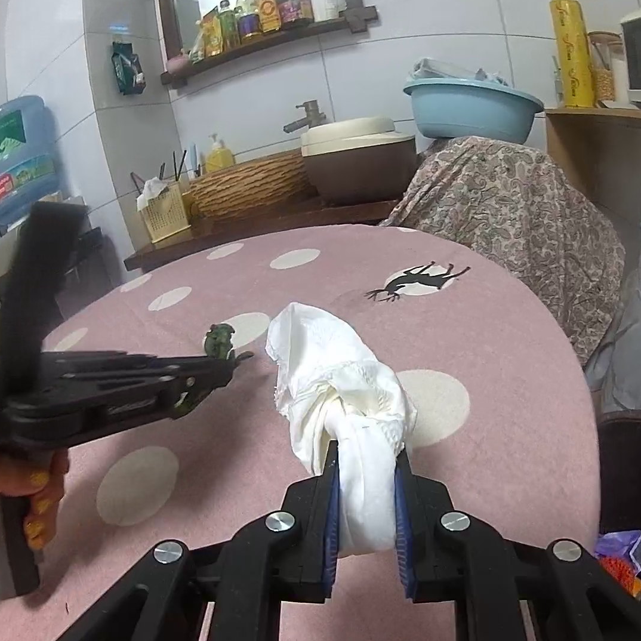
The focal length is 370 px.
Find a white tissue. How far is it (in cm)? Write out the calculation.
Location: (333, 391)
Edges: (292, 447), (407, 396)
Size in pixels = √((407 − 292)² + (447 − 396)²) = 126 px
Physical size ≈ 4.8 cm
Depth = focal length × physical size ÷ size in pixels = 370 × 4.8 ÷ 126 = 14.1 cm
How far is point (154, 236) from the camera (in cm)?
96.1
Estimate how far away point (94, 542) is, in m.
0.16
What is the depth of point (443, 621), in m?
0.12
